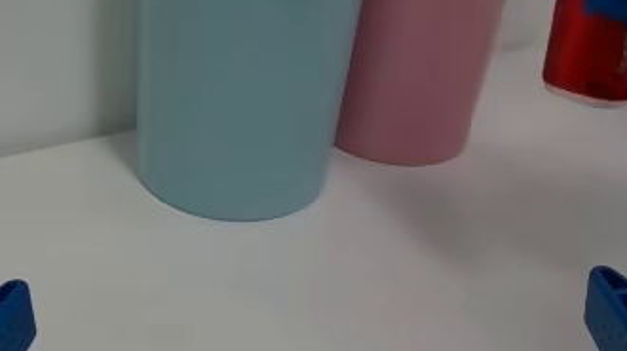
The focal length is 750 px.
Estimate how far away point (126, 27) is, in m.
0.575
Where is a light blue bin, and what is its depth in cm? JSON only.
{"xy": [247, 19], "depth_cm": 44.9}
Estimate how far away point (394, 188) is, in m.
0.581
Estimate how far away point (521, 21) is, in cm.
88.7
